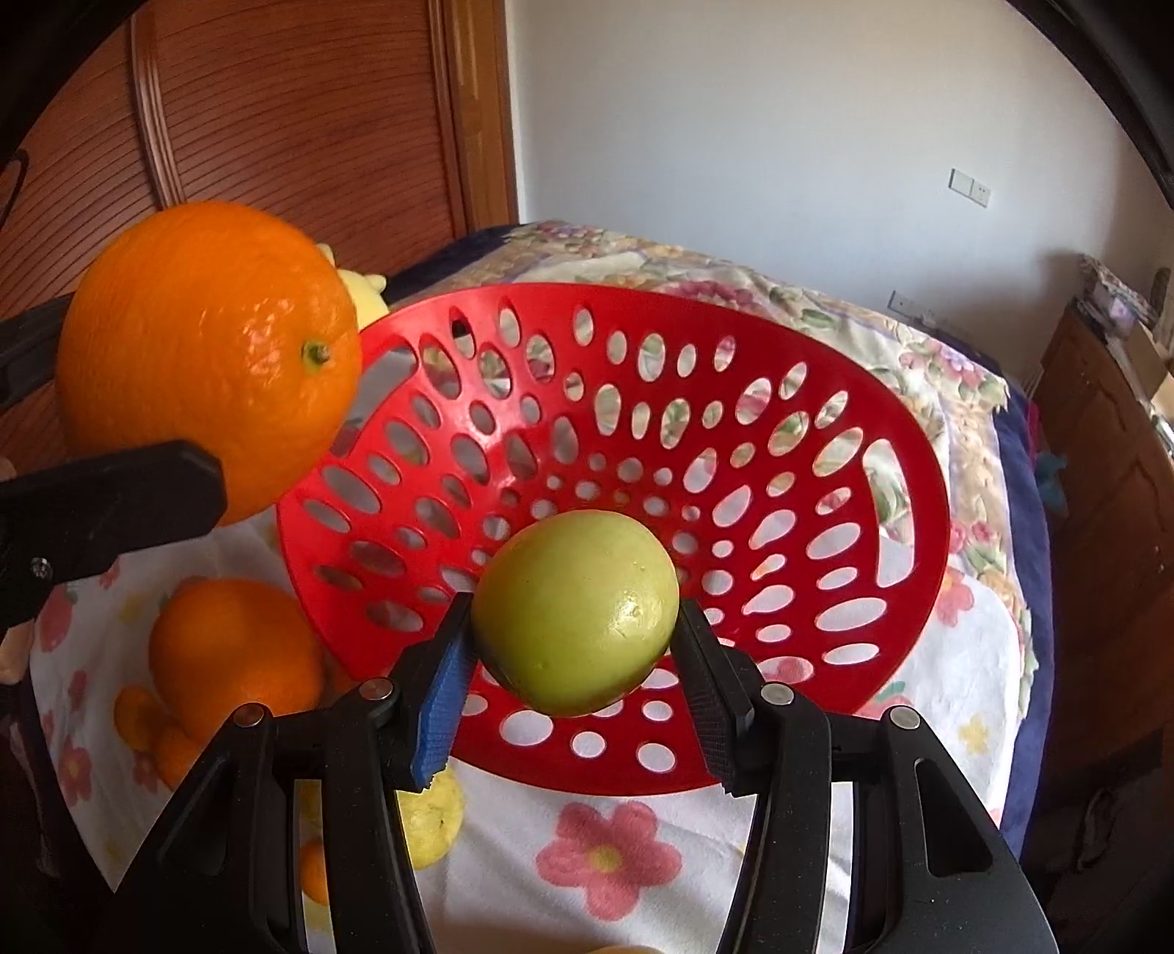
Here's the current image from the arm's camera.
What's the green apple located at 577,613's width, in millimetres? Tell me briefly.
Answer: roughly 47 mm
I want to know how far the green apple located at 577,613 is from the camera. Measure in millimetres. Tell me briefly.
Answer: About 85 mm from the camera.
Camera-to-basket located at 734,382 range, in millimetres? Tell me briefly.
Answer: Around 218 mm.
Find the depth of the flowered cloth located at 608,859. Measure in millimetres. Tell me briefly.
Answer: It's roughly 134 mm from the lens.
